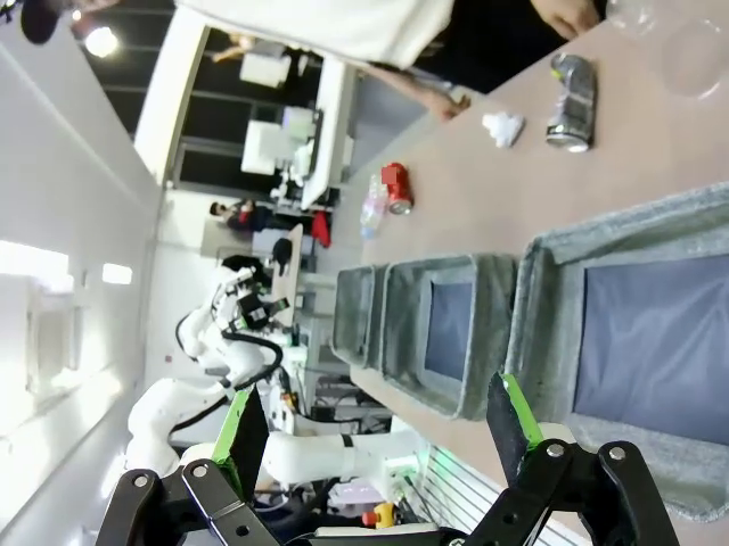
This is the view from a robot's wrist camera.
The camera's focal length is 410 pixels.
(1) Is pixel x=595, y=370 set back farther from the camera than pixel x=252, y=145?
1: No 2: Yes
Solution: 1
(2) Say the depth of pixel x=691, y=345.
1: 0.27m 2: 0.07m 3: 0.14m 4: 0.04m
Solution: 1
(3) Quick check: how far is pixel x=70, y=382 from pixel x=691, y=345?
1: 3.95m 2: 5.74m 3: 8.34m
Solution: 1
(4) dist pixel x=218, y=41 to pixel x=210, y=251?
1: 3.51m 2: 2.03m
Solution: 1
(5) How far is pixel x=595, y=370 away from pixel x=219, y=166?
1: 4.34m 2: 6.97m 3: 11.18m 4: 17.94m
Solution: 2
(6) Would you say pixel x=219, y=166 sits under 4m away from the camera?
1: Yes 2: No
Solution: 2
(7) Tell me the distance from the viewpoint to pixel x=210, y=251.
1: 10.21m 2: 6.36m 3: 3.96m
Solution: 2
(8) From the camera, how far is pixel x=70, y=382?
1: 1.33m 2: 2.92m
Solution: 2
